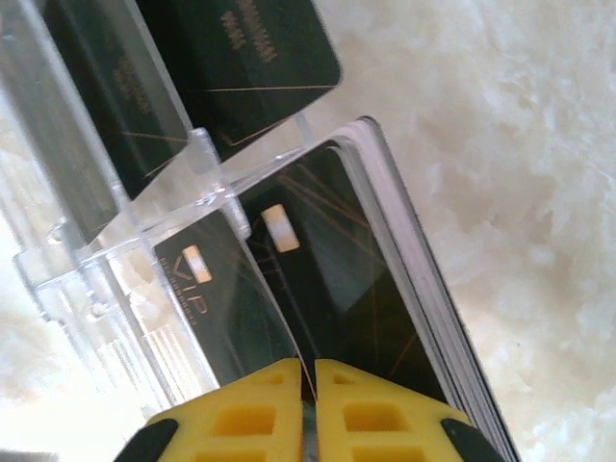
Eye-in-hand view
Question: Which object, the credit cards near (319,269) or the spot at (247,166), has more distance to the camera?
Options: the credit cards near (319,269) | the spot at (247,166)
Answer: the spot at (247,166)

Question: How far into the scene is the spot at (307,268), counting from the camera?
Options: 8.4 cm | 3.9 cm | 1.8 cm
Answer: 8.4 cm

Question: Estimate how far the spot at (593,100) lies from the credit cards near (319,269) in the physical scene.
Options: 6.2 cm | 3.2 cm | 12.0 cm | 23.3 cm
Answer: 23.3 cm

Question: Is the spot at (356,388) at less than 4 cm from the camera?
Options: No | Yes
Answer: No

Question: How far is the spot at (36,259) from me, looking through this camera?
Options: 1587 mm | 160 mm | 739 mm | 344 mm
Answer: 160 mm

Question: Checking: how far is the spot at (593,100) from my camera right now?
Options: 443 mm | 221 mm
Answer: 221 mm

